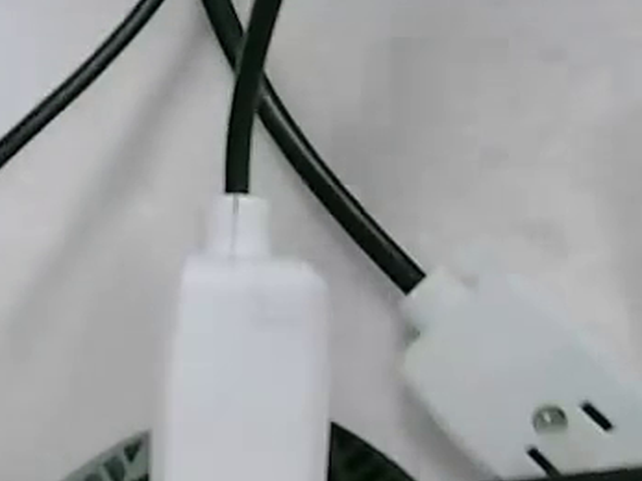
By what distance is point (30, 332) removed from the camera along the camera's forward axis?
142 mm

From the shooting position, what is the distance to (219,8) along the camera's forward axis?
128mm

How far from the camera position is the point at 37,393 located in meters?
0.145

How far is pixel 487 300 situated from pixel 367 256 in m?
0.022

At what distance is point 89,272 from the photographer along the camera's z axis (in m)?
0.139

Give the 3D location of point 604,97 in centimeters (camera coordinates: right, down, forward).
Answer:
(4.1, -2.1, 13.2)

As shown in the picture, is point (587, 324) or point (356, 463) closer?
point (356, 463)

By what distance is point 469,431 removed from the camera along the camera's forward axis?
0.125 meters

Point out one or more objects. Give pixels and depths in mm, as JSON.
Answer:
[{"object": "white block-shaped plastic plug", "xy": [239, 452], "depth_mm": 100}, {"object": "white plastic socket", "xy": [530, 398], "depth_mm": 125}]

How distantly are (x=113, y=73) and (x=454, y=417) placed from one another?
7.4 centimetres

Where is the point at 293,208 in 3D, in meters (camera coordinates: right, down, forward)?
(-0.004, -0.005, 0.137)

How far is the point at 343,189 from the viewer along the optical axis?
0.133m

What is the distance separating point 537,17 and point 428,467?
74 millimetres

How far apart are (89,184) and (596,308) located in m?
0.084

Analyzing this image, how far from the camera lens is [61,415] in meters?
0.146

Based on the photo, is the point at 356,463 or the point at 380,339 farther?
the point at 380,339

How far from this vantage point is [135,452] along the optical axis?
0.114 meters
